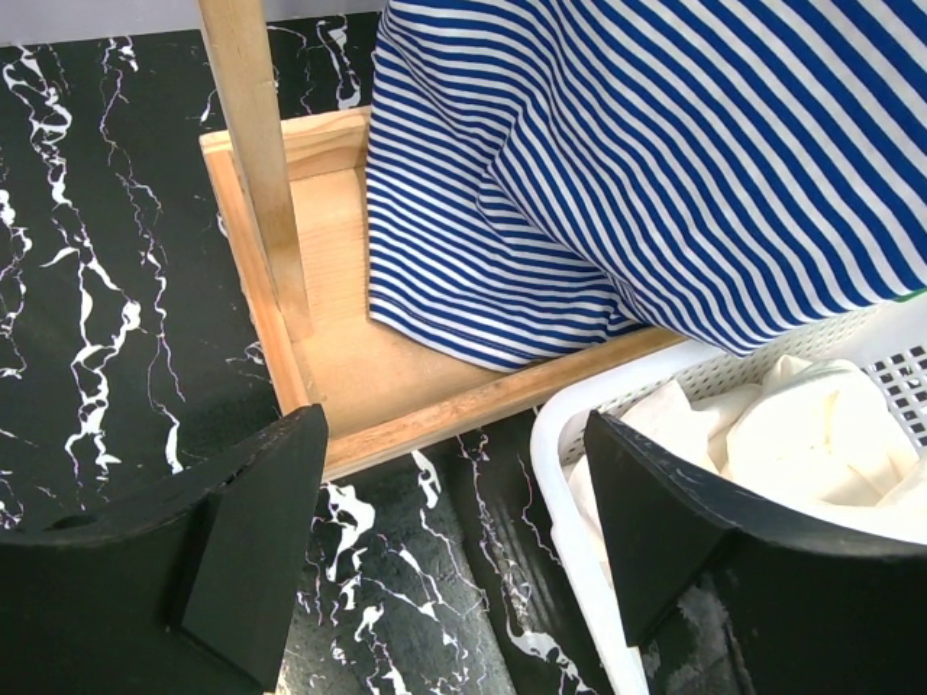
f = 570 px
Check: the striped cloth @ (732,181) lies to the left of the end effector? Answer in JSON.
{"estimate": false}
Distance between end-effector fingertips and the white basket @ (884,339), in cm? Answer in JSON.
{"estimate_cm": 41.6}
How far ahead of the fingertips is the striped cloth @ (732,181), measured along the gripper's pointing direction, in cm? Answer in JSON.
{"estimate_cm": 12.2}
